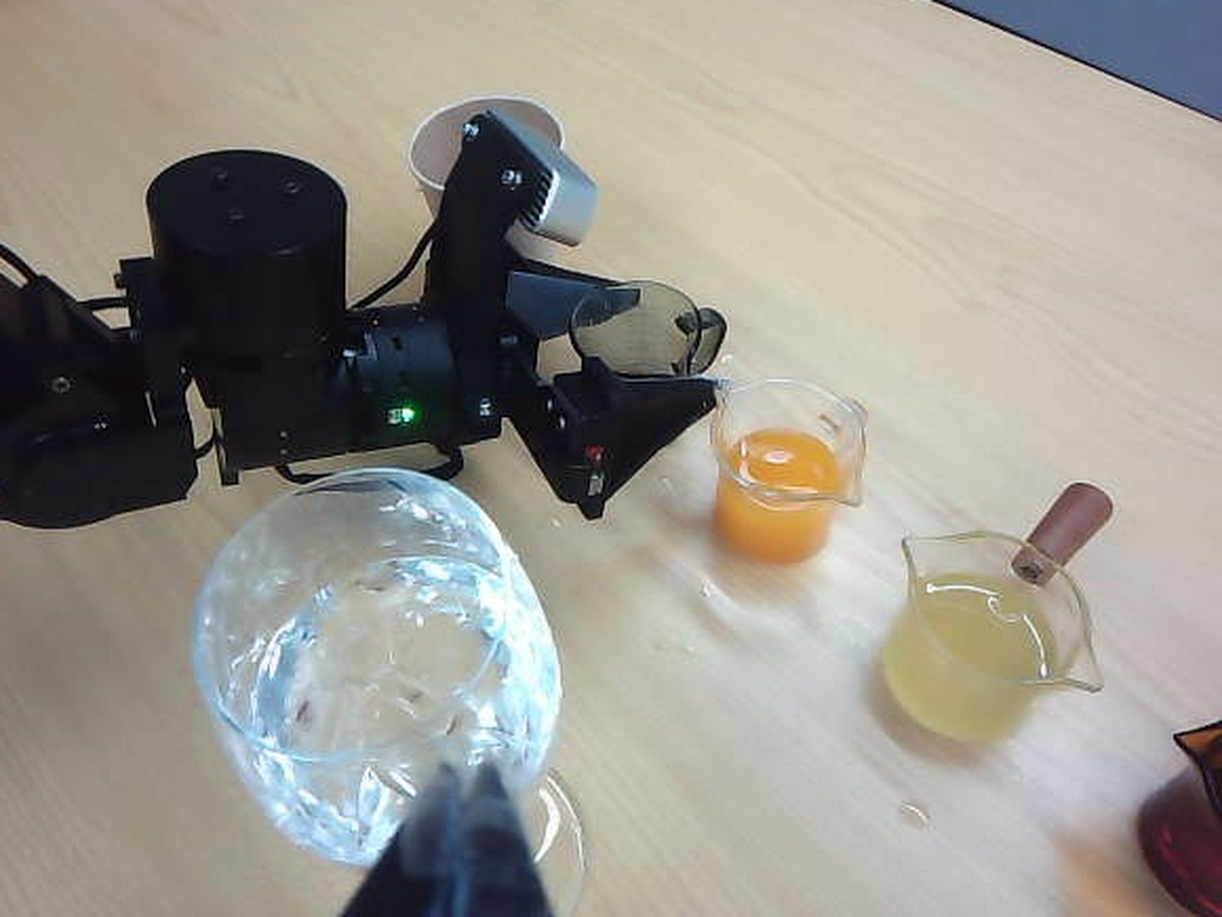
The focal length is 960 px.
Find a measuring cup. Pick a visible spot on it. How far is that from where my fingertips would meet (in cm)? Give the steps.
Where the fingertips would meet: pixel (470, 781), depth ~ 9.6 cm
Measuring cup: pixel (789, 441), depth ~ 40.1 cm
Ahead = object depth - fingertip depth = 40.1 - 9.6 = 30.5 cm
Right of the fingertips ~ 10.5 cm
Down from the fingertips ~ -2.3 cm
Straight-line distance = sqrt(ahead**2 + right**2 + down**2) = sqrt(30.5**2 + 10.5**2 + (-2.3)**2) = 32.3 cm
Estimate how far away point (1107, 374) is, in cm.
46.1
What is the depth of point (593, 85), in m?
0.637
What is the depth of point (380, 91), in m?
0.650
